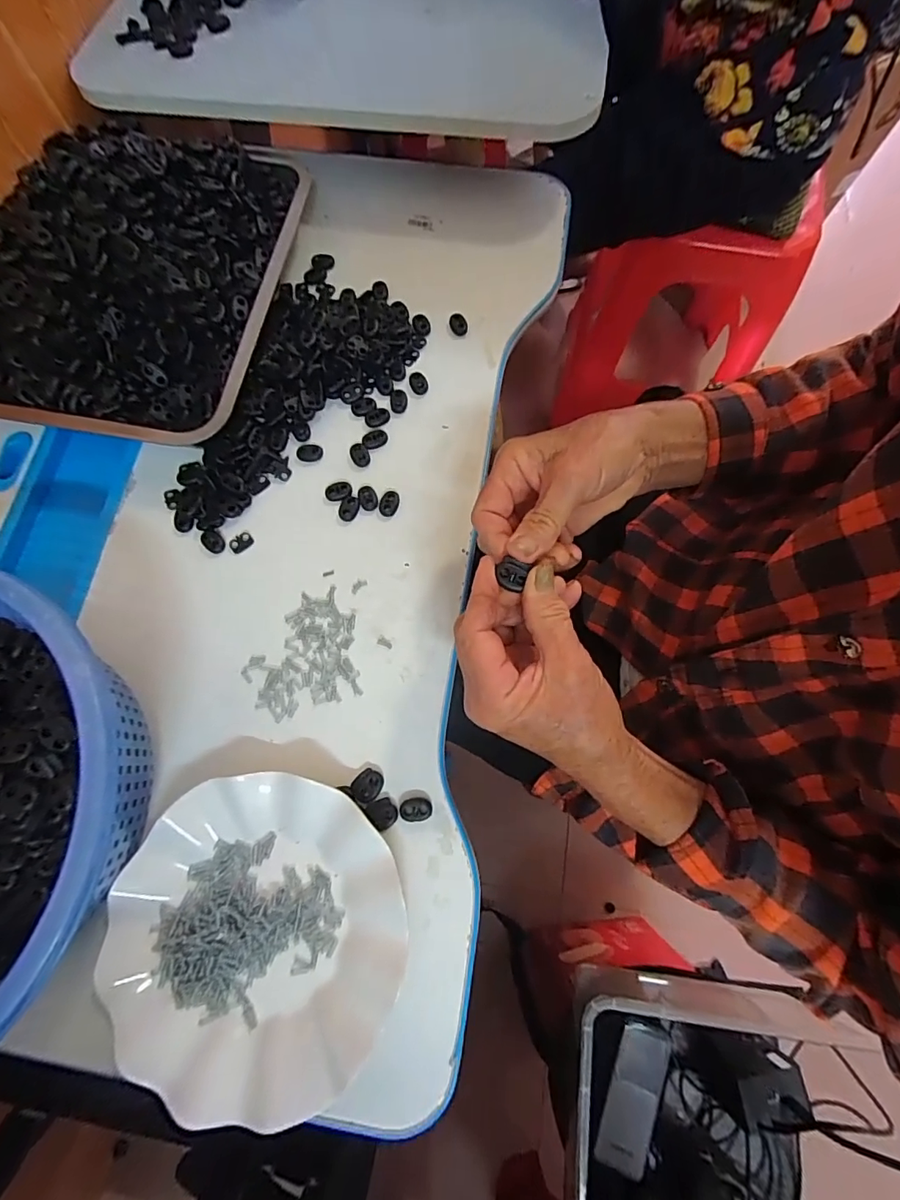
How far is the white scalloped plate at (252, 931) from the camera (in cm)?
30.0
